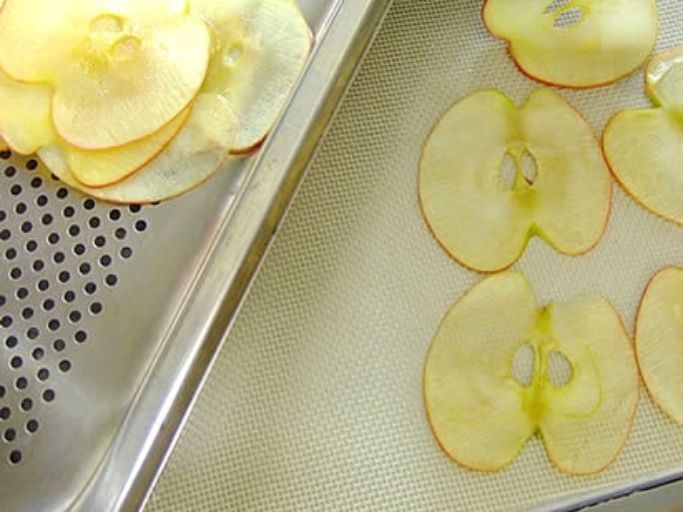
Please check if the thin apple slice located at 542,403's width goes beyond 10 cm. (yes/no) no
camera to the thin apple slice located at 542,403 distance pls 46.8 cm
